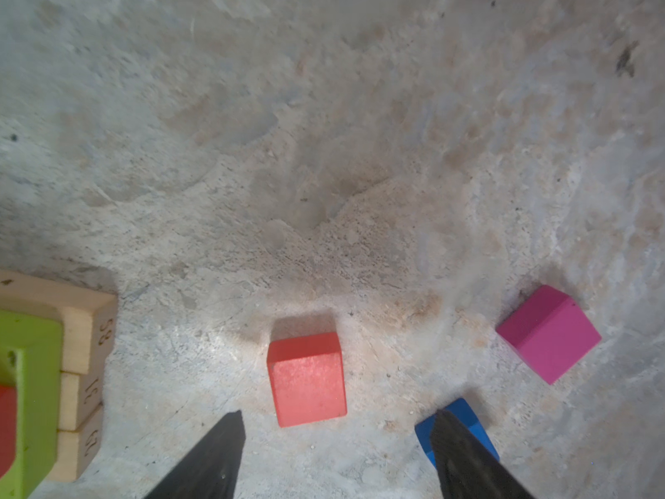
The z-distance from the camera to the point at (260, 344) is 12.2cm.
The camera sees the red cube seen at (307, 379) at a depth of 10.9cm.
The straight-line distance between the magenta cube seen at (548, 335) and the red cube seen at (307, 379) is 10.4cm.
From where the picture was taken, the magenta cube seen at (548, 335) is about 11.5cm away.
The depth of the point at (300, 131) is 10.4cm.
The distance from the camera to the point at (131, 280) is 10.9cm.
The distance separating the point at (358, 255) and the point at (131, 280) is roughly 8.8cm.
